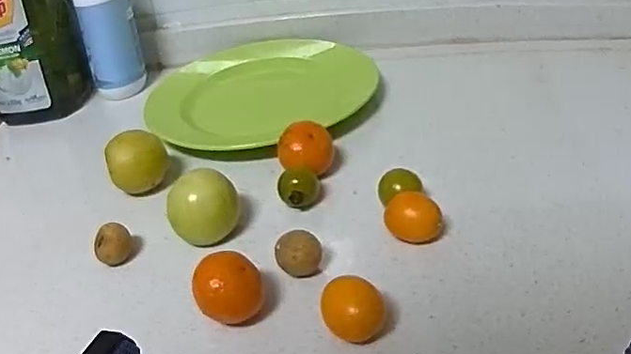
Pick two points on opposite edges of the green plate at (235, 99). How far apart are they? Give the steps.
Real size ≈ 22.1 cm
Opposite edges: (145, 123), (376, 65)
Apparent size = √((376 - 145)² + (123 - 65)²) = 238 px
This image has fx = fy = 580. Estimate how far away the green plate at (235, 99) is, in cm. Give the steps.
Distance from the camera = focal length · real size / apparent size = 580 · 22.1 / 238 = 53.9 cm
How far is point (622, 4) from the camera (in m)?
0.61
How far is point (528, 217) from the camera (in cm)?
37.6
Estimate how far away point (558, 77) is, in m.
0.55
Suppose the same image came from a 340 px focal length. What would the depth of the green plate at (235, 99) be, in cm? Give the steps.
Distance from the camera = focal length · real size / apparent size = 340 · 22.1 / 238 = 31.6 cm
